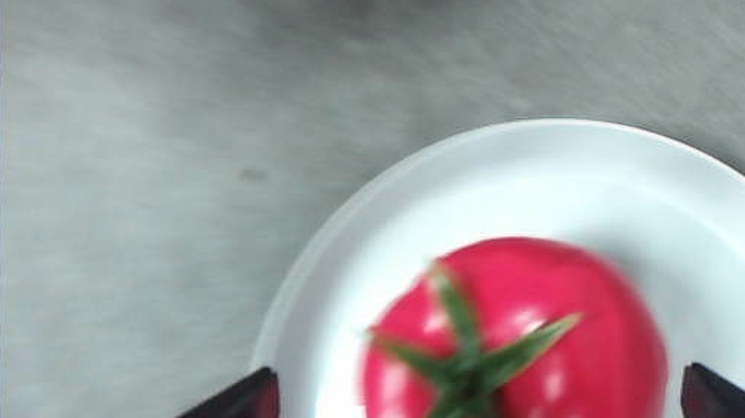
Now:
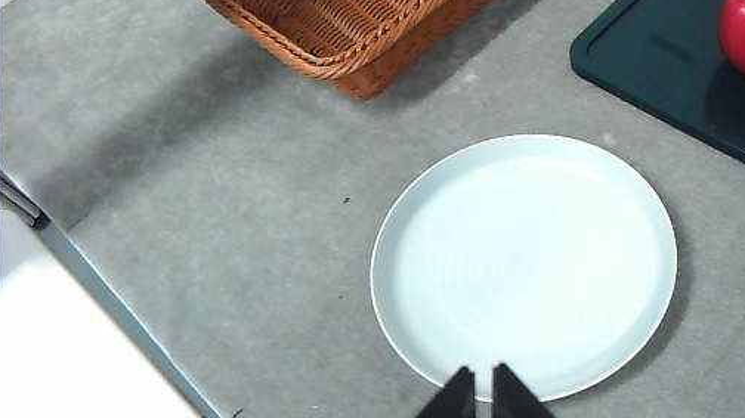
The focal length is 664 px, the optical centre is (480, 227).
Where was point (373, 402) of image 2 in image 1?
out of view
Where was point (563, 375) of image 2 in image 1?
out of view
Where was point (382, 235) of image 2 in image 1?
[295, 293]
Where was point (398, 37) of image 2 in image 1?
out of view
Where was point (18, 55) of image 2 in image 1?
out of view
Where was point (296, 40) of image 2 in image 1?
out of view
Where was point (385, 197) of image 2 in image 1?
[323, 183]
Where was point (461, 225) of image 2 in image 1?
hidden
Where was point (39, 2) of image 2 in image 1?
out of view
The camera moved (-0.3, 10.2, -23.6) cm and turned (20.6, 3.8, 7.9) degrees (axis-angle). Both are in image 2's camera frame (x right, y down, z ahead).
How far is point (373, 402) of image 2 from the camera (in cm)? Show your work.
Same point in image 1: out of view, so can't triangulate
Depth by eye ≈ 38.9 cm
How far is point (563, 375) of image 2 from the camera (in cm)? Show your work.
Same point in image 1: out of view, so can't triangulate
Depth by eye ≈ 37.2 cm
